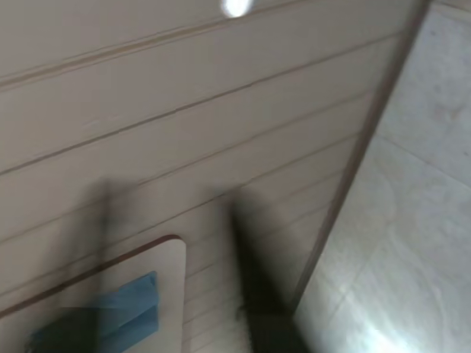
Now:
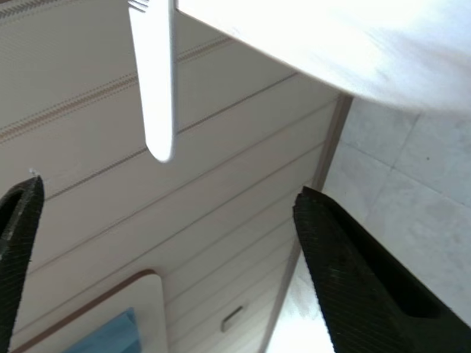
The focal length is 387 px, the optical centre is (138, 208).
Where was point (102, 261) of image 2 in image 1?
[133, 217]
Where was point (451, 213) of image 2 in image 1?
out of view
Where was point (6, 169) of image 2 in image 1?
[59, 103]
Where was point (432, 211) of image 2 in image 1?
[465, 209]
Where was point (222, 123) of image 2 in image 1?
[262, 94]
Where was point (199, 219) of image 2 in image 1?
[229, 192]
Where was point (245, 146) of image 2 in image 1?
[281, 124]
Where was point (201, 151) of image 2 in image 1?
[239, 120]
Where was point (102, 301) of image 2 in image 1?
[128, 258]
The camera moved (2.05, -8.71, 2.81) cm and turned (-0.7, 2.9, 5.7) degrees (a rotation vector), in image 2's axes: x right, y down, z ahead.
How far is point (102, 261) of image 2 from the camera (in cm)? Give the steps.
Same point in image 1: (133, 217)
Lens distortion: small
With the camera's turn undone = (133, 217) rotated by (0.7, -2.9, -5.7) degrees = (114, 214)
Disparity in y = 214 − 261 = -47 px
Pixels from centre = 214 − 208 = 6 px
Depth = (focal length × move down − pixels from centre × move ahead) ÷ disparity = (387 × (-8.71) − 6 × 2.81) ÷ (-47) = (-3370.77 − 16.86) ÷ (-47) = -3387.63 ÷ (-47) = 72.1 cm
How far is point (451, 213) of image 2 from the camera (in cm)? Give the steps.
Same point in image 1: out of view, so can't triangulate
Estimated depth ≈ 83.1 cm
